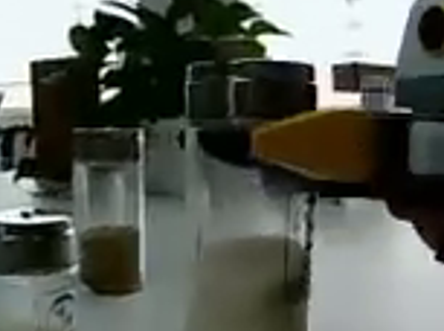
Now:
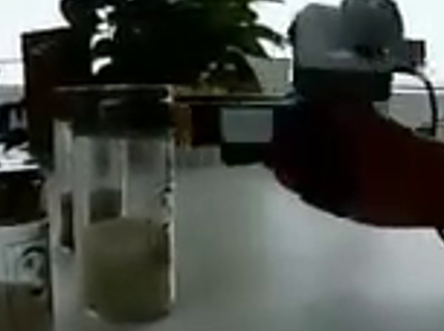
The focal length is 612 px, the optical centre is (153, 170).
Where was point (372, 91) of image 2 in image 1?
moved
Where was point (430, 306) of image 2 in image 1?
out of view
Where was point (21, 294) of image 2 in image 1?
out of view
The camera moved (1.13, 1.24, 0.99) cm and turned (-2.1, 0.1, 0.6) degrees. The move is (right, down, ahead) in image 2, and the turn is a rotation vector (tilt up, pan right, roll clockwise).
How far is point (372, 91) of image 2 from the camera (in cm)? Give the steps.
Match in image 1: it moved, so can't triangulate
Depth ≈ 37.7 cm
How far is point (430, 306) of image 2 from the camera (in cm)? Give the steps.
Match in image 1: out of view, so can't triangulate
Depth ≈ 32.2 cm
